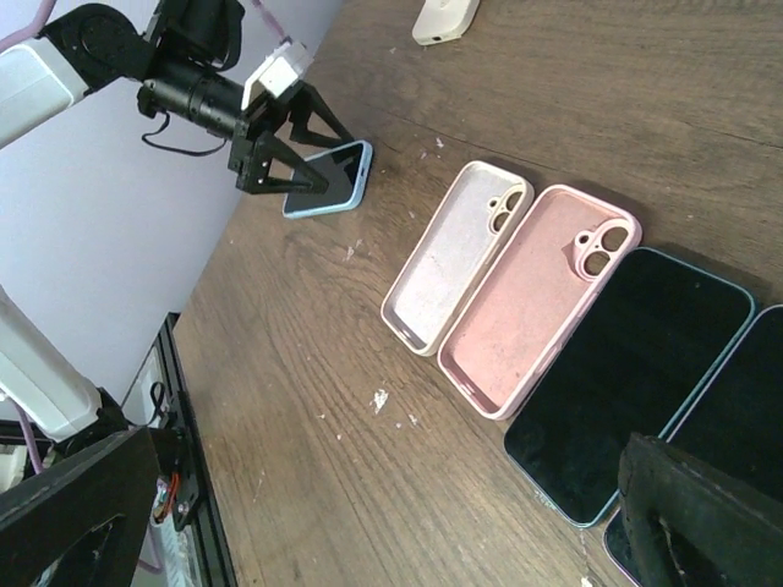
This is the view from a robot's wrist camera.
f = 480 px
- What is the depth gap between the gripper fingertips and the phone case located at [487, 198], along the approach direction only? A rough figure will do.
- Roughly 12 inches ahead of the tips.
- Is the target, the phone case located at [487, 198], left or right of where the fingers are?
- Right, no doubt.
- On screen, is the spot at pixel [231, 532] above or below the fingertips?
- In the image, the spot at pixel [231, 532] is below the fingertips.
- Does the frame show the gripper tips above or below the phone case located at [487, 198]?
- In the frame, the gripper tips are below the phone case located at [487, 198].
